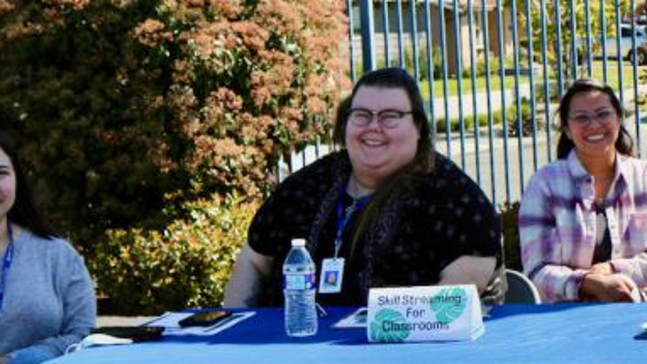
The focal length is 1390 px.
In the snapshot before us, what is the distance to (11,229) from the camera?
481 centimetres

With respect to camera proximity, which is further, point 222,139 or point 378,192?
point 222,139

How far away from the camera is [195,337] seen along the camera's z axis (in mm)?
3948

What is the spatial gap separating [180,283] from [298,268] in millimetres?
6237

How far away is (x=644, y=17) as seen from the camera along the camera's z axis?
9860mm

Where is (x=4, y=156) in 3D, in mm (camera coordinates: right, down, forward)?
(-1063, -82, 4765)

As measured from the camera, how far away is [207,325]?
410 centimetres

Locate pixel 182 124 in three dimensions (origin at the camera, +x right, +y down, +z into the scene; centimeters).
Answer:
(-103, -42, 1031)

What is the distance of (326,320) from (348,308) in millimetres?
233

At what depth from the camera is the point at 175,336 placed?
4003 millimetres

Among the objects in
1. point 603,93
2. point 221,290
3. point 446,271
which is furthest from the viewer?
point 221,290

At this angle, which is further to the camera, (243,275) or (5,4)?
(5,4)

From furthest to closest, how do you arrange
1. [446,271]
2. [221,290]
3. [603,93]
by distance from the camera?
1. [221,290]
2. [603,93]
3. [446,271]

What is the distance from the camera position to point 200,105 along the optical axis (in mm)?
10380

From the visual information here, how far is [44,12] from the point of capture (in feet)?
33.9

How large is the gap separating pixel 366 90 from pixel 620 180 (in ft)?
4.01

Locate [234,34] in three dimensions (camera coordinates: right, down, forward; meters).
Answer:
(-0.65, -1.08, 10.39)

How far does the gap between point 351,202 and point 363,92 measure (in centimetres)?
37

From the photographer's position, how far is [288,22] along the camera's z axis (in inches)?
422

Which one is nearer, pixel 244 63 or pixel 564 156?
pixel 564 156

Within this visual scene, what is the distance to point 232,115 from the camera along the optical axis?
10457mm

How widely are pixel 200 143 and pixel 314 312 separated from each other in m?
6.40

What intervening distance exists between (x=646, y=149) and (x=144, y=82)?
10212 mm
